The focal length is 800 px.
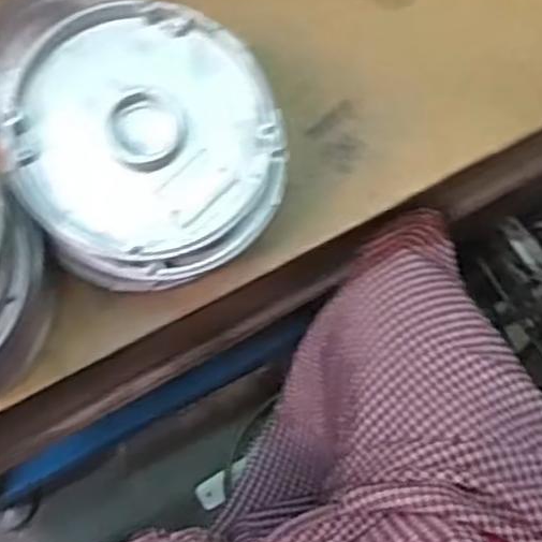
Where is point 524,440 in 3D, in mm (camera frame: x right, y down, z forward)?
(182, 122, 561)

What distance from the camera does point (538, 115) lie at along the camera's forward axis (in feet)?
1.78

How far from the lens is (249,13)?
22.85 inches

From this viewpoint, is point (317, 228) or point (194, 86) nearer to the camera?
point (194, 86)

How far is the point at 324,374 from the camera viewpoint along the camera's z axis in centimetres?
72.5

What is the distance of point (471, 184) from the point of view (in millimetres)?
767

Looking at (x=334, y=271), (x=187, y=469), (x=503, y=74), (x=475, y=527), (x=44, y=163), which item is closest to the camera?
(x=44, y=163)

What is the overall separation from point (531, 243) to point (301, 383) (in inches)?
11.93

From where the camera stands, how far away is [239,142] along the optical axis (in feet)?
1.47

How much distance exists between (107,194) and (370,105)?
208 millimetres

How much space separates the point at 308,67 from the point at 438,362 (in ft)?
0.78

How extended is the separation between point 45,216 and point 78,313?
10.1cm

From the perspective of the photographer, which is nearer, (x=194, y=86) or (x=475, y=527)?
(x=194, y=86)

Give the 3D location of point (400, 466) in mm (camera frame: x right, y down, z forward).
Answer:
(92, 138, 557)

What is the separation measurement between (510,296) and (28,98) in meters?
0.67

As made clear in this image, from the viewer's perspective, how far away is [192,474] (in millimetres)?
1147

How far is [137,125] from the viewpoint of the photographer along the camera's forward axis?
1.451 ft

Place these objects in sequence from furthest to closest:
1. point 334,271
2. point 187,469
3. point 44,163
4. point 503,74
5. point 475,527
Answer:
point 187,469 → point 334,271 → point 503,74 → point 475,527 → point 44,163

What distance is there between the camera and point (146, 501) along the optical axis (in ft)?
3.70

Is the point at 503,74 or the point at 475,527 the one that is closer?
the point at 475,527

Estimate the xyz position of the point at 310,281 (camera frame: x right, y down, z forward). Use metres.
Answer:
(0.038, 0.010, 0.768)

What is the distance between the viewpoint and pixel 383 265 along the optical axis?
67.3 cm

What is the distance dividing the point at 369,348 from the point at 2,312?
30.5 cm
